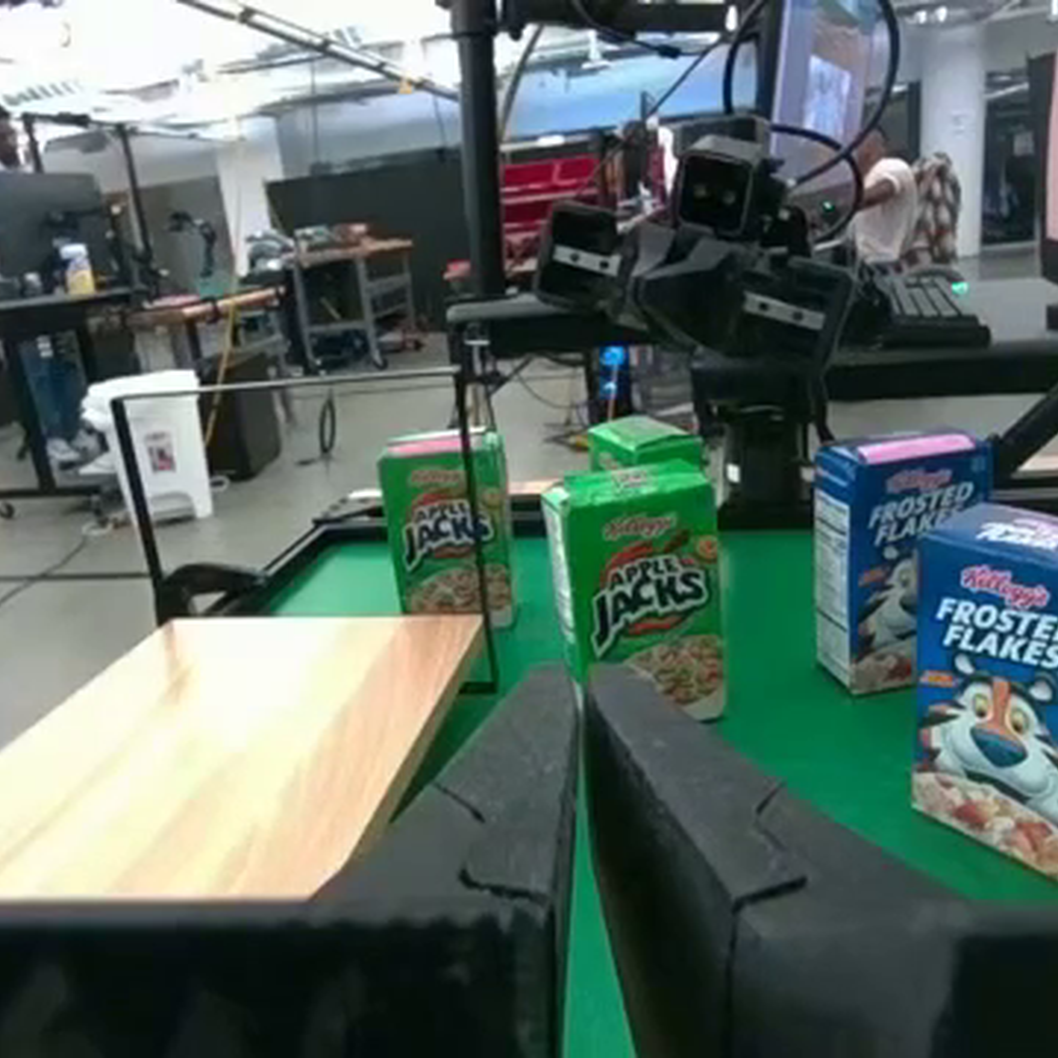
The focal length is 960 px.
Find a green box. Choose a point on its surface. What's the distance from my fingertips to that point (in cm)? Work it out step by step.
Where the fingertips would meet: at (578, 704), depth ≈ 11.0 cm
Green box: at (630, 515), depth ≈ 43.3 cm
Forward = object depth - fingertip depth = 43.3 - 11.0 = 32.3 cm
Right of the fingertips ≈ 5.3 cm
Down from the fingertips ≈ -2.9 cm
Straight-line distance = sqrt(forward^2 + right^2 + down^2) = sqrt(32.3^2 + 5.3^2 + (-2.9)^2) = 32.9 cm
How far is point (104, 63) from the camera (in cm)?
499.7
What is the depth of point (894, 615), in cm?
46.8
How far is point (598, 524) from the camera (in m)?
0.43
